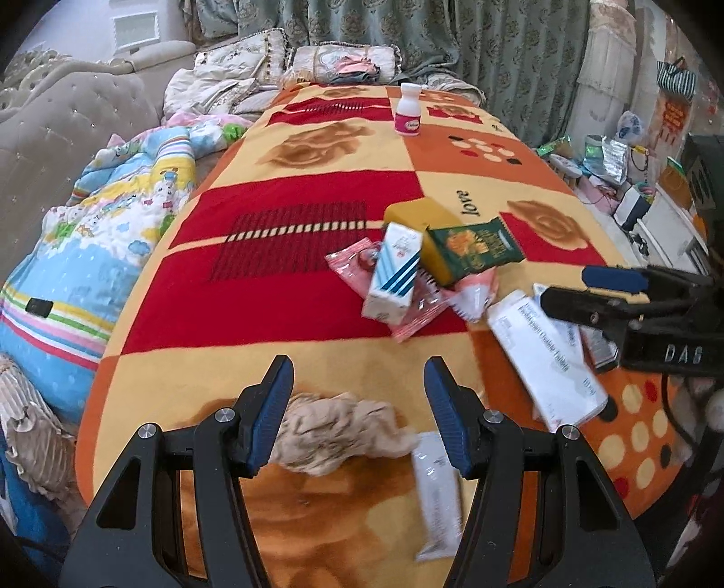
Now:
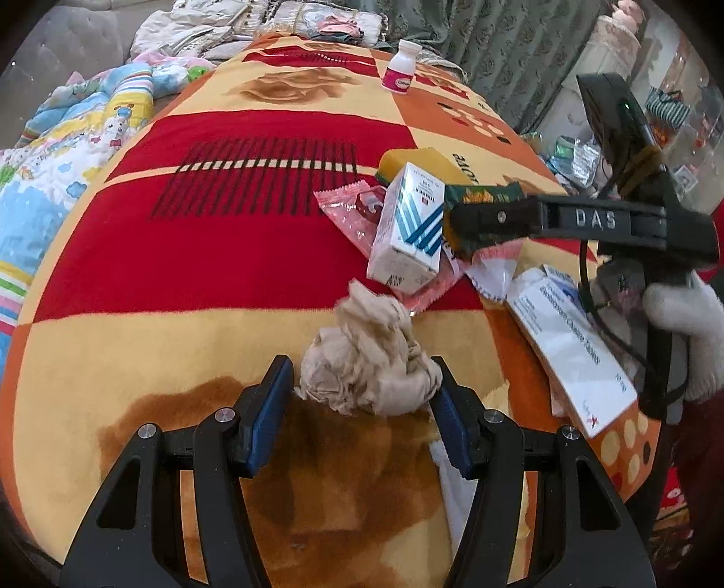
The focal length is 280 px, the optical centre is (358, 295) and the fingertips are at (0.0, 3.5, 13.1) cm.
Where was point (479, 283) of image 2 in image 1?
[461, 308]
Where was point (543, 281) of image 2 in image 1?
[522, 301]
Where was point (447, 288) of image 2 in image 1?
[434, 315]
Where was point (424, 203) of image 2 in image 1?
[399, 256]
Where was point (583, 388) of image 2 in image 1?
[549, 393]
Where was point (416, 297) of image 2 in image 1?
[404, 326]
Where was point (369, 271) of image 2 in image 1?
[363, 311]
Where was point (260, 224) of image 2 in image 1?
[289, 282]
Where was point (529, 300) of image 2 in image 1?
[507, 320]
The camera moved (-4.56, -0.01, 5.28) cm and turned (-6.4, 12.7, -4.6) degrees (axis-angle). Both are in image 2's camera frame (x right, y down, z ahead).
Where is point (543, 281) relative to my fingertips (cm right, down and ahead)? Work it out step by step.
Same point in image 1: (522, 301)
Lens distortion: too large to triangulate
Depth by eye ≈ 16.6 cm
Right of the camera ≈ 13.0 cm
Down from the camera ≈ -1.0 cm
From the fingertips = (right, down, depth) − fingertips = (13.0, -1.0, 16.6) − (0.0, 3.5, 13.1) = (13.0, -4.5, 3.5) cm
If I closed now, would that point be between the fingertips? no
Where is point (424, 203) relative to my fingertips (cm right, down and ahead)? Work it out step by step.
Same point in image 1: (399, 256)
Lens distortion: small
Without the rotation = (399, 256) rotated by (6.4, -12.7, 4.6) degrees = (341, 225)
Disparity in x = 341 − 424 = -83 px
Pixels from centre = 341 − 358 = -17 px
Depth = (focal length × move right − pixels from centre × move ahead) / disparity = (280 × (-4.56) − (-17) × 5.28) / (-83) = (-1276.8 − (-89.76)) / (-83) = -1187.04 / (-83) = 14.3 cm
Right of the camera ≈ 3.6 cm
Down from the camera ≈ -5.0 cm
From the fingertips = (right, down, depth) − fingertips = (3.6, -5.0, 14.3) − (0.0, 3.5, 13.1) = (3.6, -8.5, 1.2) cm
If I closed now, would that point be between the fingertips? no
